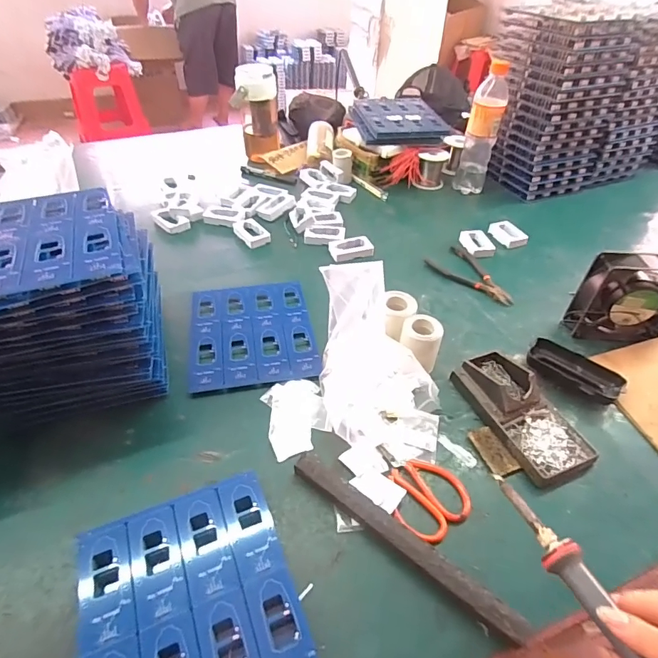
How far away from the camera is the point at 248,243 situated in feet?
2.438

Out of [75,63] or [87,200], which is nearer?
[87,200]

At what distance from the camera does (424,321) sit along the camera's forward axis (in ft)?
1.751

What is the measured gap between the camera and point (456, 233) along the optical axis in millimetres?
797

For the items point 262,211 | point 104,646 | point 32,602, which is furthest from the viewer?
point 262,211

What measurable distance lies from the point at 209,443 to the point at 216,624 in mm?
178

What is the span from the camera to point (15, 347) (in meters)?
0.406

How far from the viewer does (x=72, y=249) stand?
40.5 centimetres

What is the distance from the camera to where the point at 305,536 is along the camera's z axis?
0.408m

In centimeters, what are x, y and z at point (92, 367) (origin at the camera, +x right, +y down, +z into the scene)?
(-24.9, 4.0, 46.0)

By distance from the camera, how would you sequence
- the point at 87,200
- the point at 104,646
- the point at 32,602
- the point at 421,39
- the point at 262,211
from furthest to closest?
the point at 421,39 → the point at 262,211 → the point at 87,200 → the point at 32,602 → the point at 104,646

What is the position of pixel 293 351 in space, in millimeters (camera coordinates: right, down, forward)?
(-46, 29, 566)

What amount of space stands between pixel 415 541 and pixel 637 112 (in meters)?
0.986

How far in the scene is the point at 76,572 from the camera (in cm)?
37.5

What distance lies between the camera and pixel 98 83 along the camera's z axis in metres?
2.377

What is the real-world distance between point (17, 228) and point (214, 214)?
15.43 inches

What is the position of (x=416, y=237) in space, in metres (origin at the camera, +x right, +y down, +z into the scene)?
(0.157, -0.165, 0.787)

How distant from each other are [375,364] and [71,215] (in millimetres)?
374

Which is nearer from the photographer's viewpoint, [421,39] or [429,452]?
[429,452]

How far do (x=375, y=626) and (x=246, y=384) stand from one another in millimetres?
284

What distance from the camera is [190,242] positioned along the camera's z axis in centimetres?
75.9

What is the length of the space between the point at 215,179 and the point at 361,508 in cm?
75.8

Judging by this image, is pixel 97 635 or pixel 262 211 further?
pixel 262 211
